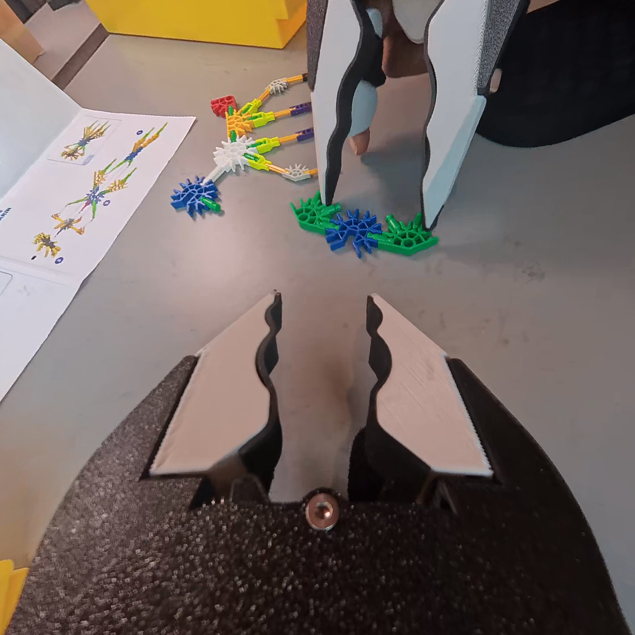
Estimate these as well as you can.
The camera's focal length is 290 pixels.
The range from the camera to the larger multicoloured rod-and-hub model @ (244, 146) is 254mm.
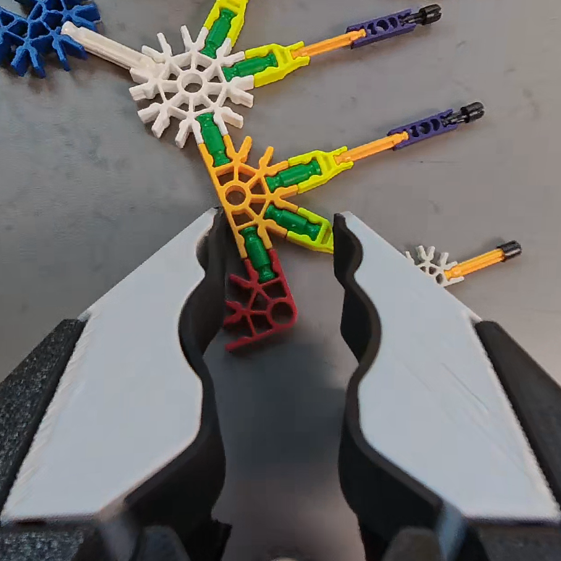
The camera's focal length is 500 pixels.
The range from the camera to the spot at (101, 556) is 63mm.
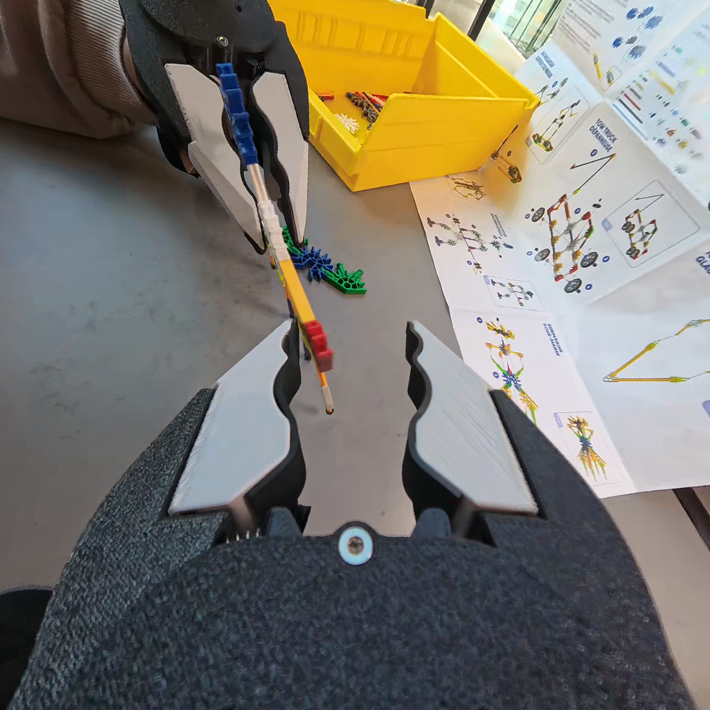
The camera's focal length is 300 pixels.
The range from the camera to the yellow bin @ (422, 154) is 349mm.
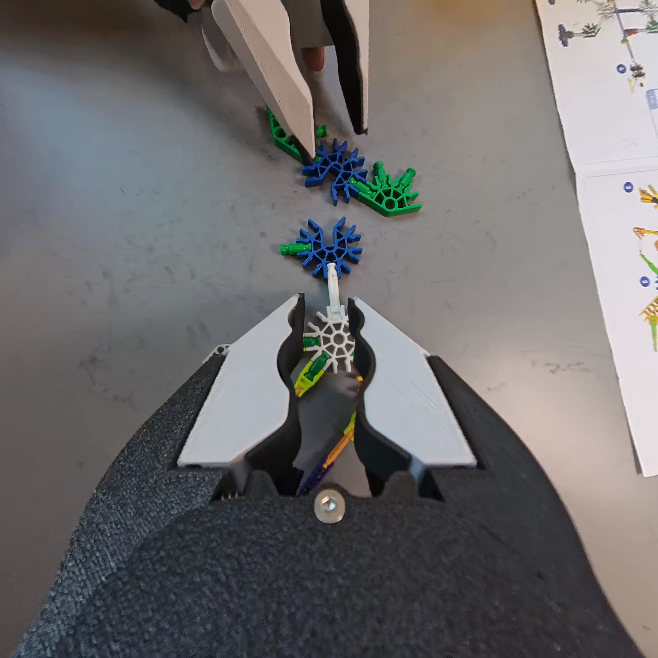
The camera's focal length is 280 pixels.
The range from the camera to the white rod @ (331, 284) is 152mm.
